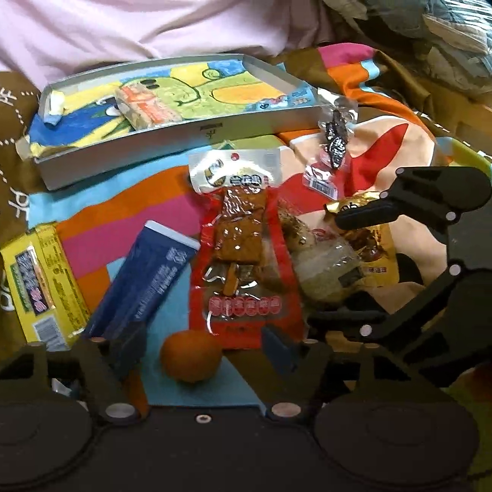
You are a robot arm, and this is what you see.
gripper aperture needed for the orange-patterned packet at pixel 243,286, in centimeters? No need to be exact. 7 cm.
